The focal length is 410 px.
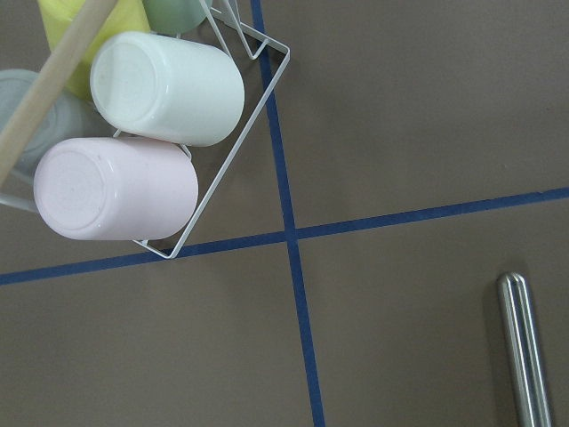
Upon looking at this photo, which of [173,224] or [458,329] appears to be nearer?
[173,224]

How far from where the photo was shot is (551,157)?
383 mm

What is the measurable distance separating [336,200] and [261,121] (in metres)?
0.104

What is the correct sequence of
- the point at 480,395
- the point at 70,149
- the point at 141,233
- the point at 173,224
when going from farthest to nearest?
the point at 480,395
the point at 173,224
the point at 141,233
the point at 70,149

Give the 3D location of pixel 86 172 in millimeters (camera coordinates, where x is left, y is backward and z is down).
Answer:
(109, -227, -24)

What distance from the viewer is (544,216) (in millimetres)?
377

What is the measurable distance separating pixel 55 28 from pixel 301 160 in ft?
0.713

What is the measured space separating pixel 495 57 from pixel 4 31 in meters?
0.484

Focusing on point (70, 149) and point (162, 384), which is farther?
point (162, 384)

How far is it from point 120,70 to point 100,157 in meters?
0.054

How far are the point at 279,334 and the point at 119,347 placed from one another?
0.145 m

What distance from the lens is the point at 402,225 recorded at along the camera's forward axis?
0.379m

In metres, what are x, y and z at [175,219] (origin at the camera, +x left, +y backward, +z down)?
(0.074, -0.281, 0.002)

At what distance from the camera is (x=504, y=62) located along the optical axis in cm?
39.5

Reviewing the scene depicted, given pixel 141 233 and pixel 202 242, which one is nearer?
pixel 141 233

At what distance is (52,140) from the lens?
0.795ft

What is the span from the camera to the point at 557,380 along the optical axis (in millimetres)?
360

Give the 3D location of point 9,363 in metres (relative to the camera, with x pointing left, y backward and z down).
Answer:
(0.250, -0.373, 0.134)

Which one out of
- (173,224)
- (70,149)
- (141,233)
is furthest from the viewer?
(173,224)

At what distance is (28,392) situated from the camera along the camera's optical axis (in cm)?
37.0

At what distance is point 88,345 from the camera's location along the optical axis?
374mm

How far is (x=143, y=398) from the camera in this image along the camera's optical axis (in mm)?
367

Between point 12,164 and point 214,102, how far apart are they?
0.401 ft
